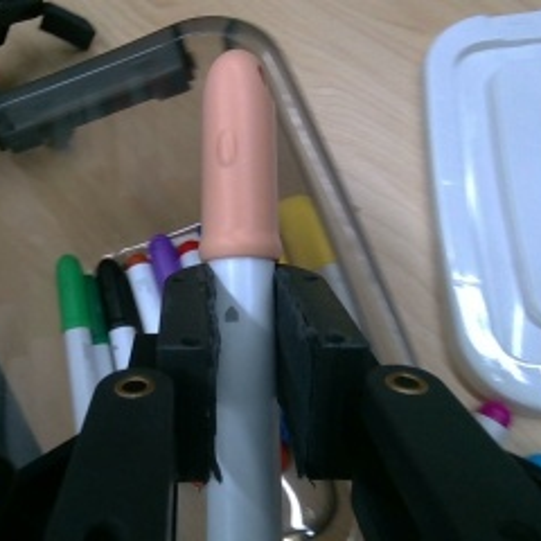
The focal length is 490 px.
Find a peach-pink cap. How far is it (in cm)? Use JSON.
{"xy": [237, 190], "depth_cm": 9.4}
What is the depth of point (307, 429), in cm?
7.3
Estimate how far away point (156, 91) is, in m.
0.222
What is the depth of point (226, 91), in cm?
9.9
